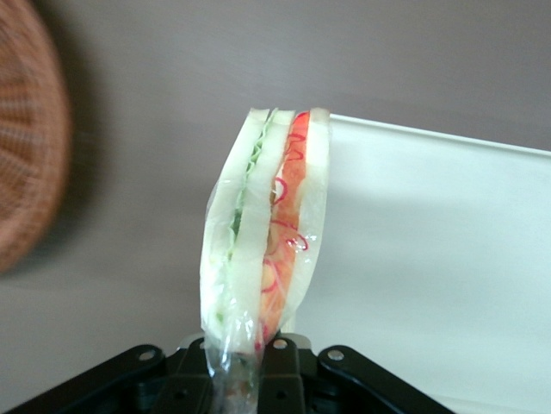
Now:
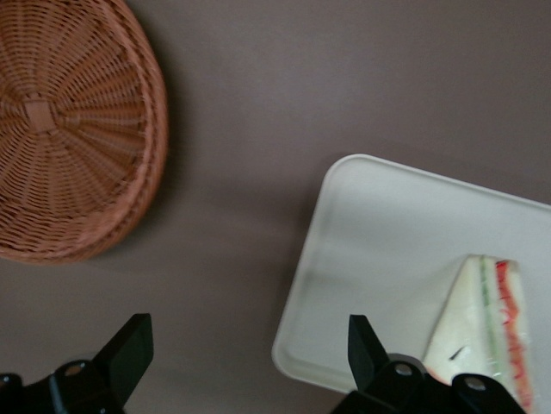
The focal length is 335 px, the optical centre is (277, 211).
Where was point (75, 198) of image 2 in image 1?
out of view
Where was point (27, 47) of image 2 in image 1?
out of view
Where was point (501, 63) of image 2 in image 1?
out of view
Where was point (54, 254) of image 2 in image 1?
out of view
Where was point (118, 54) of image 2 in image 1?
out of view
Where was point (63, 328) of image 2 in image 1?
out of view
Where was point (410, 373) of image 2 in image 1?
on the gripper
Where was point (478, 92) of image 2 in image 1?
[445, 24]
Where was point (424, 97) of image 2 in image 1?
[382, 36]
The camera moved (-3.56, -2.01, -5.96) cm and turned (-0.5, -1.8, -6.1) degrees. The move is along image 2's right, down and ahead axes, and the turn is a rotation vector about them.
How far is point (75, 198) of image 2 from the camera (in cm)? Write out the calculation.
In image 1: out of view, so can't triangulate
Depth by eye ~ 35.8 cm
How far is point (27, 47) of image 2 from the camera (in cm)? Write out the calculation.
In image 1: out of view, so can't triangulate
Depth by eye ~ 32.2 cm
